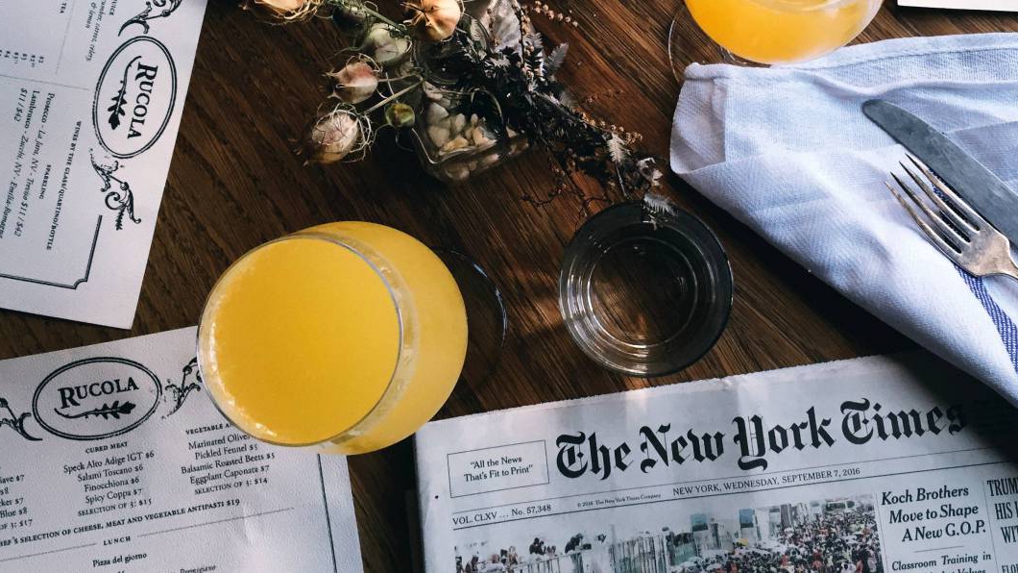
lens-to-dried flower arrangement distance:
17 inches
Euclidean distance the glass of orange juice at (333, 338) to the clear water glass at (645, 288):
5 inches
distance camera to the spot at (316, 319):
18 inches
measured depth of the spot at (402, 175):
20 inches
